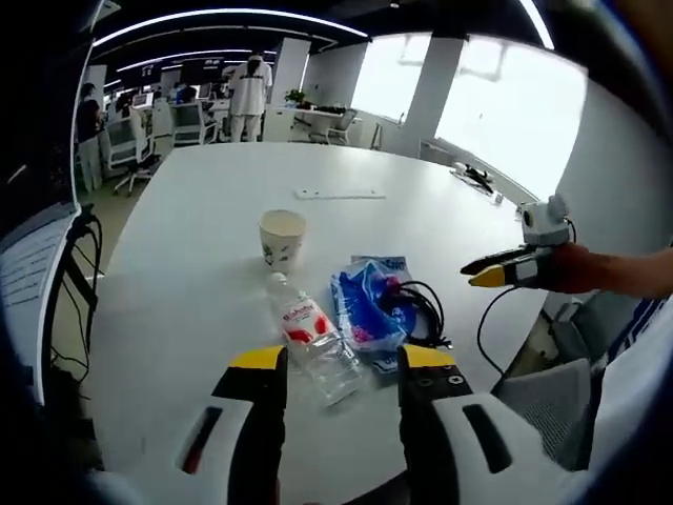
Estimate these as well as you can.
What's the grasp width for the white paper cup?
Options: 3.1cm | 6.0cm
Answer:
6.0cm
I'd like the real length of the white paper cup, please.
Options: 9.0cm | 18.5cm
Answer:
9.0cm
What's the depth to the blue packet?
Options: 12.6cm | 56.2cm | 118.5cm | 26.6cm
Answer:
26.6cm
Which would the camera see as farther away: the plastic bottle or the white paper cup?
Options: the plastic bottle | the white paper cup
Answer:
the white paper cup
